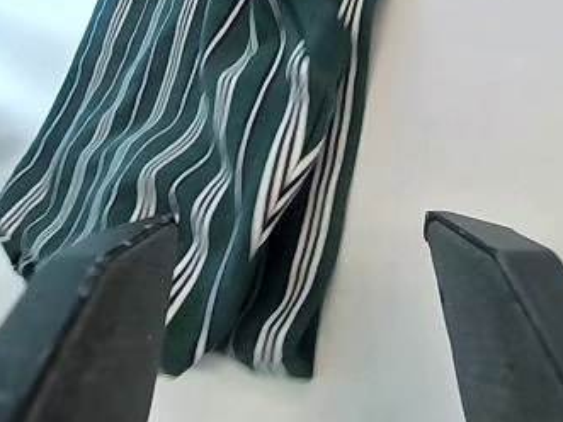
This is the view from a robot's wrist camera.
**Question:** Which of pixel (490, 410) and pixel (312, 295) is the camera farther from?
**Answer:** Pixel (312, 295).

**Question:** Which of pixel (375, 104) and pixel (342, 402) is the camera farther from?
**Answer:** Pixel (375, 104).

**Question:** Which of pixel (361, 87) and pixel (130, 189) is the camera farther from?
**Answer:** Pixel (130, 189).

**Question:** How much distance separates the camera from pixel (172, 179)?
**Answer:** About 8.8 in.

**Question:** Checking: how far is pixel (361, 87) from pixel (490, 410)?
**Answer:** About 5.0 in.

